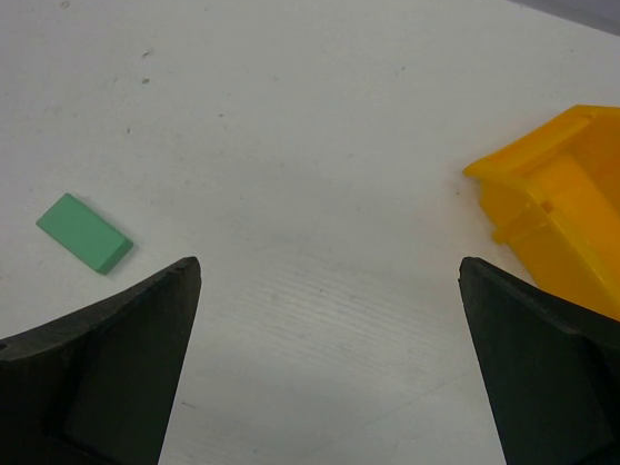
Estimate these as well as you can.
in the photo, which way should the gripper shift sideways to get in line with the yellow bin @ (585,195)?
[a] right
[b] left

a

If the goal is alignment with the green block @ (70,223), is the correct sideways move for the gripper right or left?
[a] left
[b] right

a

